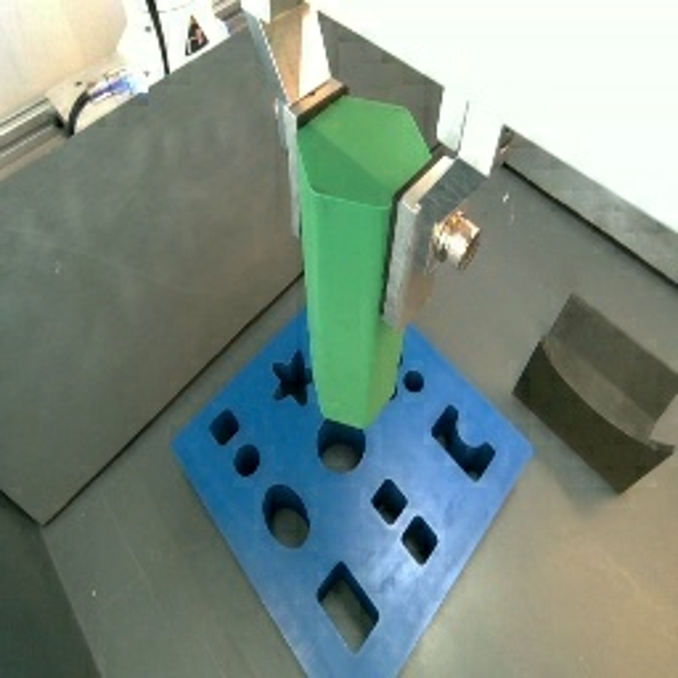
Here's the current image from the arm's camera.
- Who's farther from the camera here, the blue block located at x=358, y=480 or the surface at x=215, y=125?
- The surface at x=215, y=125 lies farther out.
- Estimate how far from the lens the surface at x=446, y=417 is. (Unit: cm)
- 39.6 cm, roughly.
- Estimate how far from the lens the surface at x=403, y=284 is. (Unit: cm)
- 12.4 cm.
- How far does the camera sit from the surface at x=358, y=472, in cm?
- The surface at x=358, y=472 sits about 35.8 cm away.
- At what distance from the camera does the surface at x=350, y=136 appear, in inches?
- Looks like 5.0 in.
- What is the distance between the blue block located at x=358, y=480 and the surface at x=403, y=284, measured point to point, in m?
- Estimated: 0.253 m.
